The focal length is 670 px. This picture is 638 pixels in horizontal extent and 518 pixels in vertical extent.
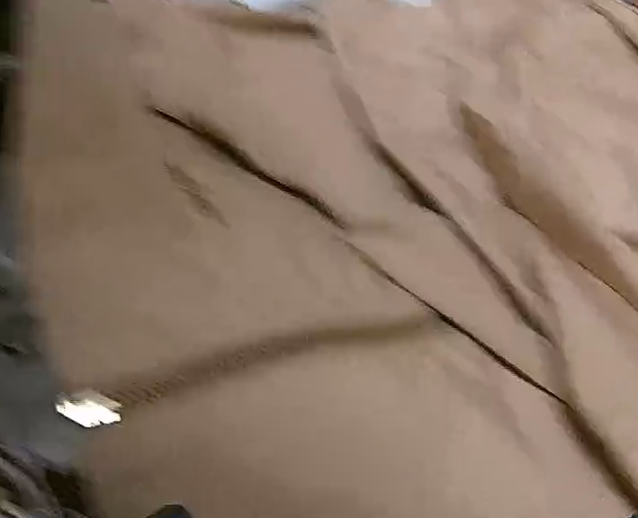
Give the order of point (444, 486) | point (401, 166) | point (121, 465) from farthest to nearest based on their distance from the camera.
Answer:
point (401, 166) > point (444, 486) > point (121, 465)

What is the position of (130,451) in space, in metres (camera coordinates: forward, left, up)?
(0.187, 0.056, -0.054)

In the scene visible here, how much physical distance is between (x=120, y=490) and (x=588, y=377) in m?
0.165

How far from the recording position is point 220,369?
0.217 m

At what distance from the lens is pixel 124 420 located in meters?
0.194

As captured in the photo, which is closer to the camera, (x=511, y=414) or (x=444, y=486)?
(x=444, y=486)

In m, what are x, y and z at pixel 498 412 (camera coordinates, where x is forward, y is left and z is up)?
(0.232, -0.064, -0.055)

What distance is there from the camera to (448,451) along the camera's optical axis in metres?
0.216

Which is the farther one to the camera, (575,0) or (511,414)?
(575,0)

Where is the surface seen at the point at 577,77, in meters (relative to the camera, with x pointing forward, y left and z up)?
(0.370, -0.148, 0.112)

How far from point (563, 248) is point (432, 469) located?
0.457 feet

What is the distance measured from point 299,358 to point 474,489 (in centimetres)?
7.4

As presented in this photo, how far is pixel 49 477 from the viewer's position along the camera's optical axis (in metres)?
0.166

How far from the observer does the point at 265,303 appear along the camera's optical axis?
0.243m

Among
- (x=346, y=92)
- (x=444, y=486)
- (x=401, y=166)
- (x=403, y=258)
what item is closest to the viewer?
(x=444, y=486)

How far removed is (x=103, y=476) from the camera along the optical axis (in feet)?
0.585

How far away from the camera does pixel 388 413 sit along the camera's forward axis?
0.223 m

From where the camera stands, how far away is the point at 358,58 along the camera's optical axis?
1.302 ft

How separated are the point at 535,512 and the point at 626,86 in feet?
0.897

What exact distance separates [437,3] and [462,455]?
14.91 inches

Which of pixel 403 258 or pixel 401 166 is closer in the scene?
pixel 403 258

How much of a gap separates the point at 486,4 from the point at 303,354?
36.4 cm

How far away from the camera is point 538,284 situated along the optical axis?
265 millimetres
